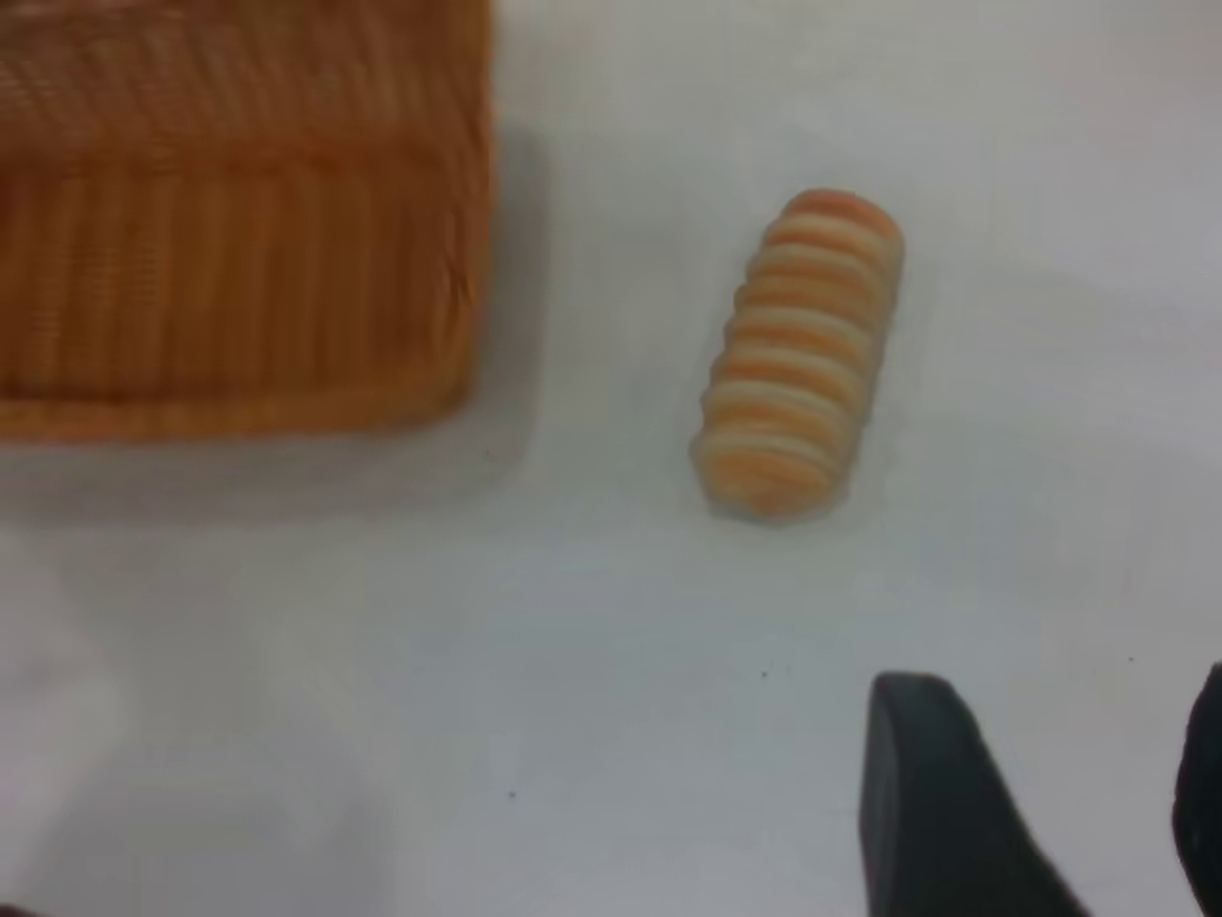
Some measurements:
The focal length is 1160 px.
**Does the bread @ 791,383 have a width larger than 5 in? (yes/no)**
No

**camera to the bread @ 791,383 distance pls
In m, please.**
About 0.446 m

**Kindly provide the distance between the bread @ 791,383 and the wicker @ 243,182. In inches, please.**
About 11.2 in

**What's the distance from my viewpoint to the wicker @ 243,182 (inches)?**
About 21.8 in

